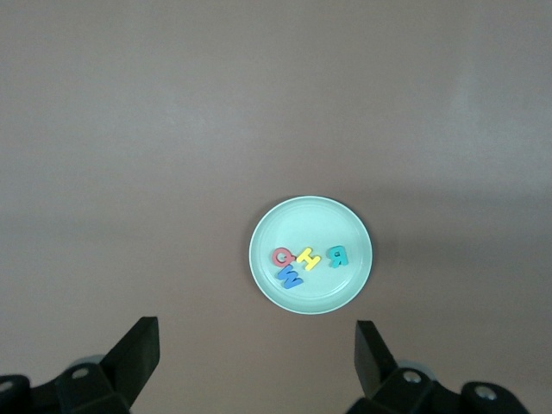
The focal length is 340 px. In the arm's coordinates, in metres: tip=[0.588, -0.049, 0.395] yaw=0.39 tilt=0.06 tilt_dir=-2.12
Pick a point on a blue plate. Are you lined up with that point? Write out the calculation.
Blue plate: at (316, 223)
Spot straight below the gripper: (284, 218)
Error right in the image ≈ 0.053 m
Error up in the image ≈ -0.010 m
Image right, in the arm's axes = (cos(yaw), sin(yaw)) = (cos(0.39), sin(0.39)) = (0.925, 0.380)
Image up, in the arm's axes = (-sin(yaw), cos(yaw)) = (-0.380, 0.925)
Move = error right × image right + error up × image up = 0.053 × (0.925, 0.380) + (-0.010) × (-0.380, 0.925) = (0.053, 0.011) m
Goal = tip + move = (0.588, -0.049) + (0.053, 0.011) = (0.641, -0.038) m
Length of the move = √(0.053² + 0.011²) = 0.054 m
Lined up (within 0.02 m)? 0.054 ≥ 0.02, so no
